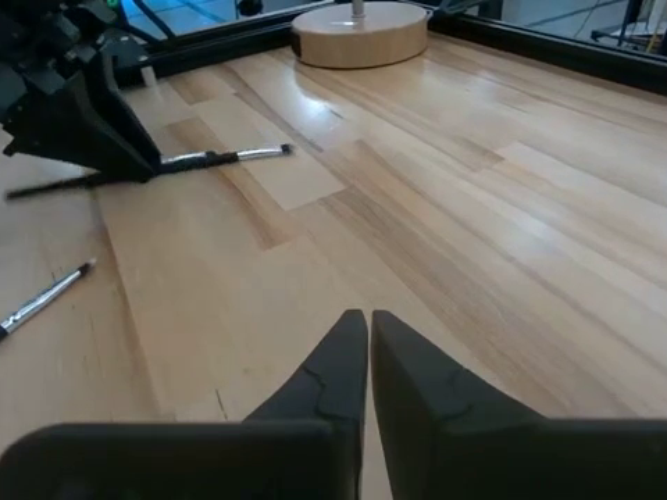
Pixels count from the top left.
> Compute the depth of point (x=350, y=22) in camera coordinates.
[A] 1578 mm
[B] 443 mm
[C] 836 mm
B
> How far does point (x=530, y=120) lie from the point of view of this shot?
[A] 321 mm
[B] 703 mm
A
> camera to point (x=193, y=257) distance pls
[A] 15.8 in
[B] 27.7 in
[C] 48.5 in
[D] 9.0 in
D
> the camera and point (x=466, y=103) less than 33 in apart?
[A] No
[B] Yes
B
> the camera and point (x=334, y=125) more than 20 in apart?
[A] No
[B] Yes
A
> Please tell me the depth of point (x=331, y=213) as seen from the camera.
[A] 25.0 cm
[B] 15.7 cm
A
